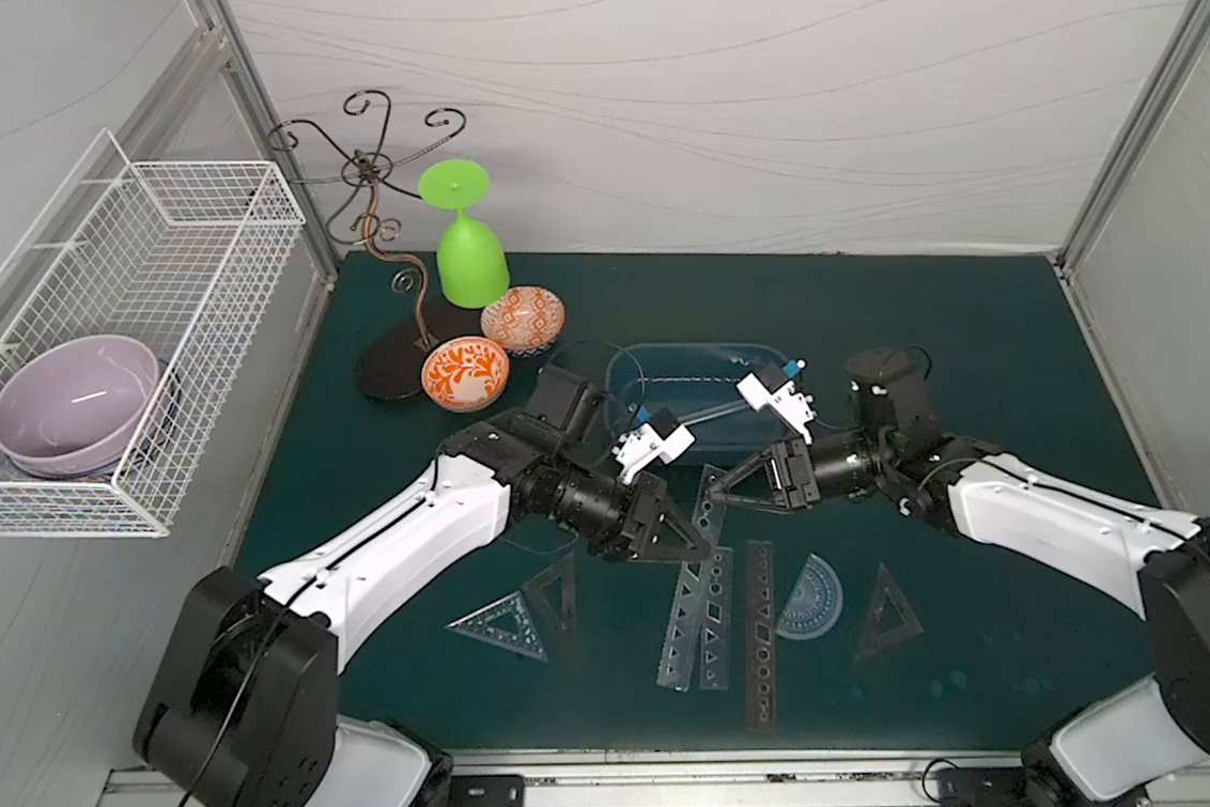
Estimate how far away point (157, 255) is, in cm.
79.9
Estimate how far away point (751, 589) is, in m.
0.91
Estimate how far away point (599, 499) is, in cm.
69.8
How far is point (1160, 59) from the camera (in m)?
1.01
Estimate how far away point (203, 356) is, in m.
0.65
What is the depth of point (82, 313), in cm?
70.8
